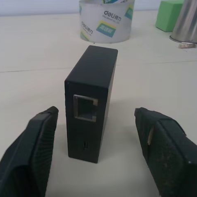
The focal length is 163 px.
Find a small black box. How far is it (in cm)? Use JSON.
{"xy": [91, 100], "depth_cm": 8.1}
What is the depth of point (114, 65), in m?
0.099
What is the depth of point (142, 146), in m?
0.090
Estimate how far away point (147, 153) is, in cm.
8.3
